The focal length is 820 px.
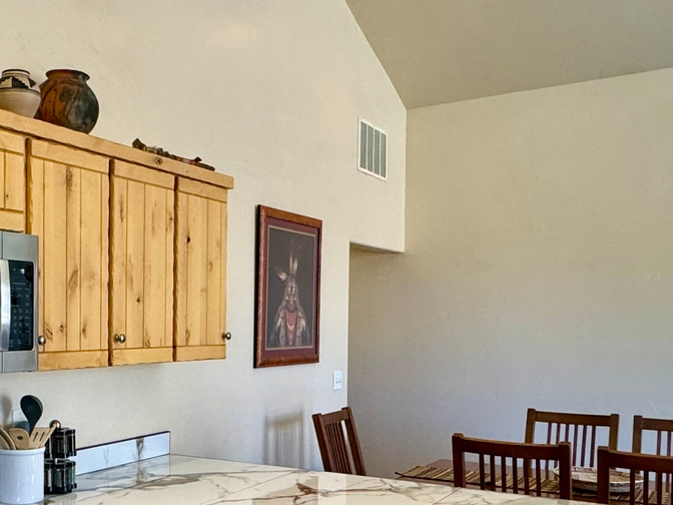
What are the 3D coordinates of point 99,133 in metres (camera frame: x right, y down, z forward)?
(-0.93, -0.47, 3.15)

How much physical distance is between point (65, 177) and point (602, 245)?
163 inches

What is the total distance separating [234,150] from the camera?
4.11m

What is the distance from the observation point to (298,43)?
15.8ft

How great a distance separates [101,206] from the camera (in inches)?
105

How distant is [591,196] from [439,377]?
4.83ft

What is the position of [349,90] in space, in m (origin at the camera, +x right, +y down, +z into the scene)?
(0.00, -0.98, 5.47)

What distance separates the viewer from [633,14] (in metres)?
5.32

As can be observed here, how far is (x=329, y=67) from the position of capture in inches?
205

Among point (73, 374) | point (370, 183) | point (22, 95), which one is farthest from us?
point (370, 183)

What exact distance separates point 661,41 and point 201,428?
11.6 feet

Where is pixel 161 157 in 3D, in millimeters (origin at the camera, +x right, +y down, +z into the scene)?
(-655, -348, 3008)

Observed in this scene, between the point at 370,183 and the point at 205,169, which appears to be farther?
the point at 370,183

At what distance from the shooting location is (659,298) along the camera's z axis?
571 centimetres

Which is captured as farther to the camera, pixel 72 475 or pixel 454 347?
pixel 454 347

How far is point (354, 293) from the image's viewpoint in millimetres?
6440

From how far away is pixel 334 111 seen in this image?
207 inches

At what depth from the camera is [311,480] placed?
309 cm

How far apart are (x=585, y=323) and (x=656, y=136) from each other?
1.17 metres

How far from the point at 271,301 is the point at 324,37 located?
1.70 meters

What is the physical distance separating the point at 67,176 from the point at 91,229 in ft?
0.65

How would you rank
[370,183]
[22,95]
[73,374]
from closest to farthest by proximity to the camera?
[22,95] → [73,374] → [370,183]

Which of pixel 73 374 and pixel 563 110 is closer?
pixel 73 374
